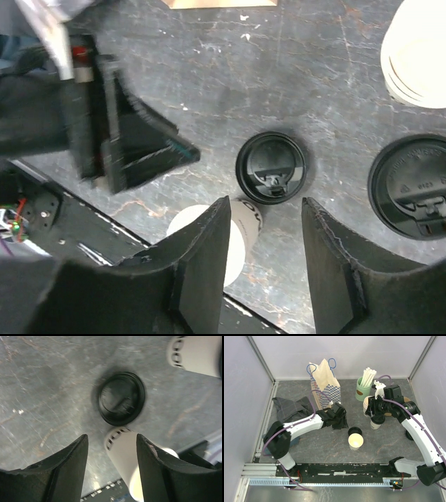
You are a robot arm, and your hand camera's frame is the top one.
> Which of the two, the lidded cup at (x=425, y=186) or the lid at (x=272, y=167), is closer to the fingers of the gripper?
the lidded cup
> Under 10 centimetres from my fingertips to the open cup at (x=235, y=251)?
no
